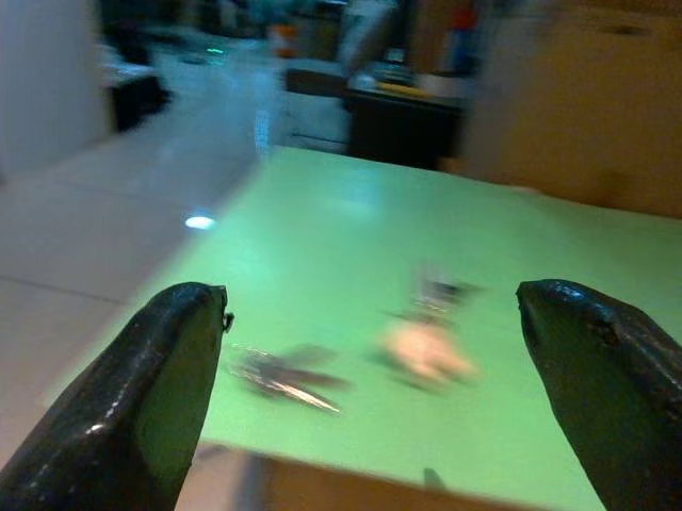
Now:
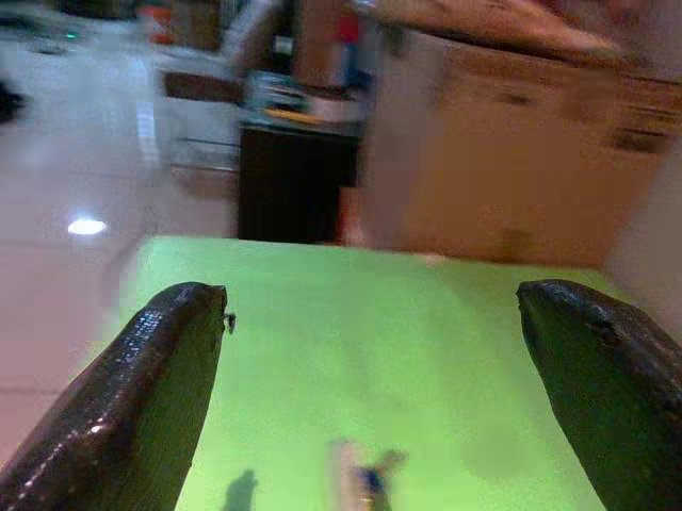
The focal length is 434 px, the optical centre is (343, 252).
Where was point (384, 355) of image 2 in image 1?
[471, 236]
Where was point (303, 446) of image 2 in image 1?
[396, 267]
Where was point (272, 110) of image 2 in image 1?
[384, 83]
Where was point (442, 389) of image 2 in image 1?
[523, 262]
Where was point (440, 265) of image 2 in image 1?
[535, 195]
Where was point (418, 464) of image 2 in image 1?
[494, 294]
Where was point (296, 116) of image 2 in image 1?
[407, 89]
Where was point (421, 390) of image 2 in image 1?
[503, 260]
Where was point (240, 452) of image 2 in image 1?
[345, 261]
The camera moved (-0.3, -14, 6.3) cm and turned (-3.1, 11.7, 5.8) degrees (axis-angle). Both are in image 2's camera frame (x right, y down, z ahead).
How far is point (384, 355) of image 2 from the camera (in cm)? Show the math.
In image 1: (471, 236)
Lens distortion: small
Corrected for the turn = (471, 236) rotated by (3.1, -11.7, -5.8) degrees = (376, 205)
Shift in y = 205 - 355 = -150 px
Pixels from centre = 205 - 252 = -47 px
Depth = (focal length × move down - pixels from centre × move ahead) / shift = (434 × (-14) - (-47) × 6.3) / (-150) = (-6076 - (-296.1)) / (-150) = -5779.9 / (-150) = 38.5 cm
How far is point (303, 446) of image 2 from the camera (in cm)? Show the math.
In image 1: (396, 267)
Lens distortion: small
Corrected for the turn = (396, 267) rotated by (3.1, -11.7, -5.8) degrees = (307, 243)
Shift in y = 243 - 446 = -203 px
Pixels from centre = 243 - 252 = -9 px
Depth = (focal length × move down - pixels from centre × move ahead) / shift = (434 × (-14) - (-9) × 6.3) / (-203) = (-6076 - (-56.7)) / (-203) = -6019.3 / (-203) = 29.7 cm
